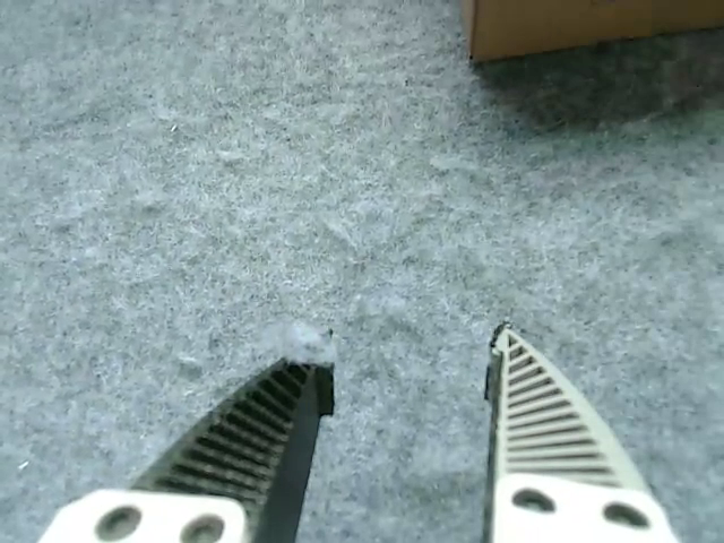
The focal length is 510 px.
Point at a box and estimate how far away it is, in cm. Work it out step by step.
Location: (554, 23)
Edges: (465, 31), (675, 31)
Size in pixels = 675 − 465 = 210 px
True size ≈ 6.6 cm
Depth = focal length × true size ÷ size in pixels = 510 × 6.6 ÷ 210 = 16.0 cm
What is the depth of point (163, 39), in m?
0.197
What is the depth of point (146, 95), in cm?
19.1
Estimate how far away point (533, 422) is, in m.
0.094
